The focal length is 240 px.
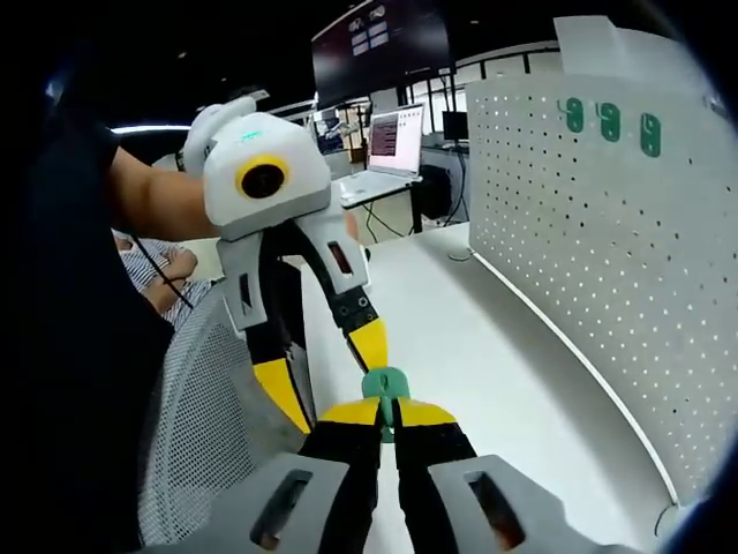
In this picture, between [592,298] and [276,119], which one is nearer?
[276,119]

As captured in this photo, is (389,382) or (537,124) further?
(537,124)

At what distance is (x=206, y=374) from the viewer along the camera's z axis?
0.651 ft

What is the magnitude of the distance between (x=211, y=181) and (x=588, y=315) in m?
0.406

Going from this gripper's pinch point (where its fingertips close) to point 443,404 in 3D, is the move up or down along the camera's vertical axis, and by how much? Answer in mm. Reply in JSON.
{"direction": "down", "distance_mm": 94}

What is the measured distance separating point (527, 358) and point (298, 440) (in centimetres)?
33.0

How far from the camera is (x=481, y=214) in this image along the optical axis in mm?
449

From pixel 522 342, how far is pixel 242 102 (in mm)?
420

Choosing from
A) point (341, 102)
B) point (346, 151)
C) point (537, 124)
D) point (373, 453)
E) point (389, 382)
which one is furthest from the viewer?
point (346, 151)

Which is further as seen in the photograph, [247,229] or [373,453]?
[247,229]

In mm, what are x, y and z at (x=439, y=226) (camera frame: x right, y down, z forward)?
(550, -555, 2312)

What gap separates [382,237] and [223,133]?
231.5 centimetres

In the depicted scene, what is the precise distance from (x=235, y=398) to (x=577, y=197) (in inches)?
18.64

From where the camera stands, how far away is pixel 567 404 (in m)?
0.220

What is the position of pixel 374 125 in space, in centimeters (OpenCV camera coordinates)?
(-3.8, -61.9, 81.2)

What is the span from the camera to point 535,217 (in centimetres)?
30.9

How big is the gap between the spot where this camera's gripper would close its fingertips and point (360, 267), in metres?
0.071

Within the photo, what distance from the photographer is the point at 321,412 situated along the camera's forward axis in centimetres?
27.5

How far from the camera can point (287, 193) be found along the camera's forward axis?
120 mm

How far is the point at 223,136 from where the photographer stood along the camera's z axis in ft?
0.293

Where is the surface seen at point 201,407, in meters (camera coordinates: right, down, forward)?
(-0.184, 0.126, 0.170)

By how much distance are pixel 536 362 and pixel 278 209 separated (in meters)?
0.356

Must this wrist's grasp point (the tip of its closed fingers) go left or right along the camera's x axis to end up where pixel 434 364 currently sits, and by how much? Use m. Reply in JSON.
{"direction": "right", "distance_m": 0.058}

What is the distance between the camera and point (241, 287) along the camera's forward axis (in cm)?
13.0

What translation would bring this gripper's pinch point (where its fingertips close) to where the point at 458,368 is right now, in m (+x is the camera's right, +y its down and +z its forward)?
(0.089, 0.060, 0.178)

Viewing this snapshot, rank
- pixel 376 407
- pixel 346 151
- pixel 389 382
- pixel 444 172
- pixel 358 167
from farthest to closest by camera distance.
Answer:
pixel 358 167
pixel 346 151
pixel 444 172
pixel 389 382
pixel 376 407

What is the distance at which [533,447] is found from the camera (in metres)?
0.193
